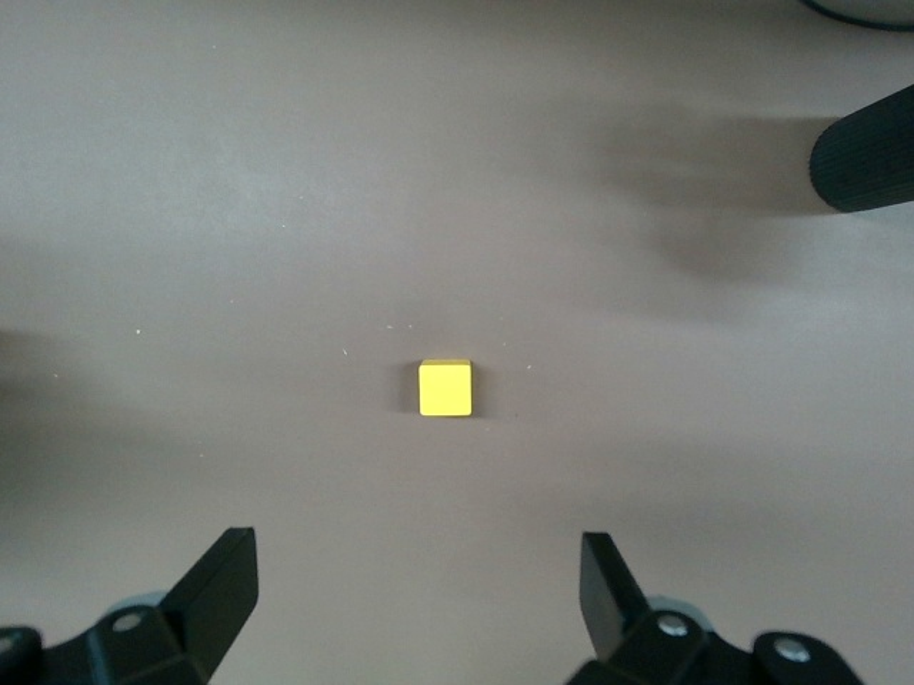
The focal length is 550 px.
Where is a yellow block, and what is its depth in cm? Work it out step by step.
Position in the image: (446, 378)
Opposite edges: (444, 360), (444, 415)
Size in pixels = 415 - 360 = 55 px
Real size: about 5.4 cm
Distance = focal length * real size / size in pixels = 550 * 5.4 / 55 = 54.0 cm
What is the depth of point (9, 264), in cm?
57.2
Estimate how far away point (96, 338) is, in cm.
58.0
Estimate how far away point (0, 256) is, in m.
0.571
